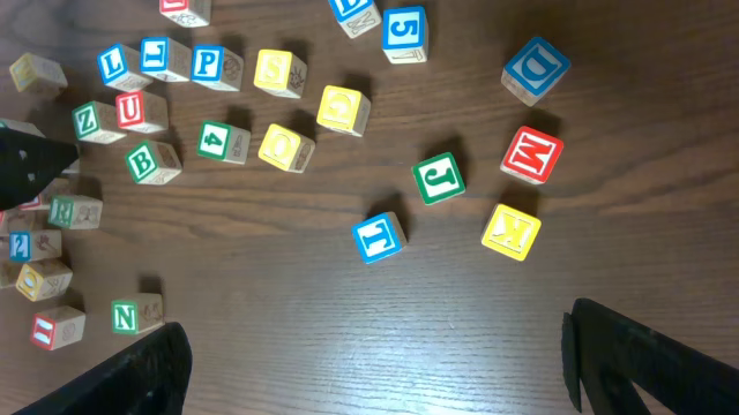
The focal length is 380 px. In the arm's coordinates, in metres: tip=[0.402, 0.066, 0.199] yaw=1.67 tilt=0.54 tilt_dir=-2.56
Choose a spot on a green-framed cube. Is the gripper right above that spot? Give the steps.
Green-framed cube: at (437, 174)
Where the gripper would land: (437, 261)
Offset right in the picture ≈ 0.002 m
Offset up in the picture ≈ 0.064 m
Picture right, in the arm's axes = (cos(yaw), sin(yaw)) = (cos(1.67), sin(1.67)) = (-0.099, 0.995)
Picture up, in the arm's axes = (-sin(yaw), cos(yaw)) = (-0.995, -0.099)
Move = offset right · picture right + offset up · picture up = 0.002 · (-0.099, 0.995) + 0.064 · (-0.995, -0.099) = (-0.064, -0.004) m
Target = tip + move = (0.402, 0.066) + (-0.064, -0.004) = (0.338, 0.062) m
Distance to move = √((-0.064)² + (-0.004)²) = 0.064 m
Lined up (within 0.02 m)? 0.064 ≥ 0.02, so no
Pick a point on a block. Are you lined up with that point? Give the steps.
Block: at (537, 67)
Where the gripper would land: (437, 261)
Offset right in the picture ≈ 0.069 m
Offset up in the picture ≈ 0.134 m
Picture right, in the arm's axes = (cos(yaw), sin(yaw)) = (cos(1.67), sin(1.67)) = (-0.099, 0.995)
Picture up, in the arm's axes = (-sin(yaw), cos(yaw)) = (-0.995, -0.099)
Move = offset right · picture right + offset up · picture up = 0.069 · (-0.099, 0.995) + 0.134 · (-0.995, -0.099) = (-0.140, 0.055) m
Target = tip + move = (0.402, 0.066) + (-0.140, 0.055) = (0.262, 0.121) m
Distance to move = √((-0.140)² + 0.055²) = 0.150 m
Lined up (within 0.02 m)? 0.150 ≥ 0.02, so no
